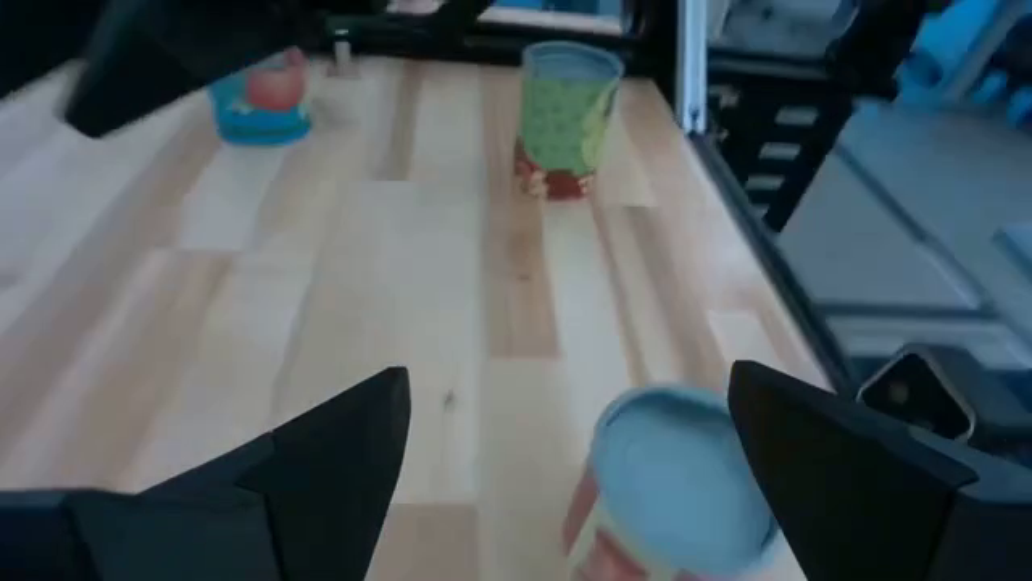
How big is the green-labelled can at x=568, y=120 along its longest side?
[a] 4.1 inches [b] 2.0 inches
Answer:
[a]
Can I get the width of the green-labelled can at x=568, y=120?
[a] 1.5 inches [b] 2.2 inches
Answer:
[b]
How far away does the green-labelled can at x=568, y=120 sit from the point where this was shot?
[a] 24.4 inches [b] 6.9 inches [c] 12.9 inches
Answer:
[c]
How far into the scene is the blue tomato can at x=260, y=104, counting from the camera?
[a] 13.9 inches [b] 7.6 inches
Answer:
[a]
